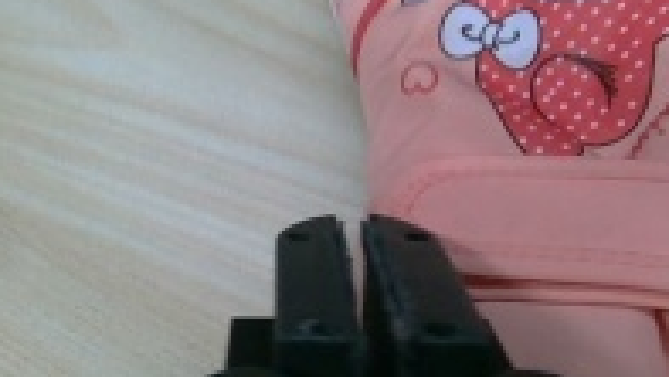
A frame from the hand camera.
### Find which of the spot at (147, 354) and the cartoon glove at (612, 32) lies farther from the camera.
the spot at (147, 354)

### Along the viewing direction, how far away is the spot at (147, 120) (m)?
0.181 m

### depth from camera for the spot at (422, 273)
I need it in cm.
8.9 cm

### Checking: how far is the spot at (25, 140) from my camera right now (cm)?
18.2 cm

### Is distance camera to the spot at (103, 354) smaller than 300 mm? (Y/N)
Y

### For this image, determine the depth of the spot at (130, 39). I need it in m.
0.192 m

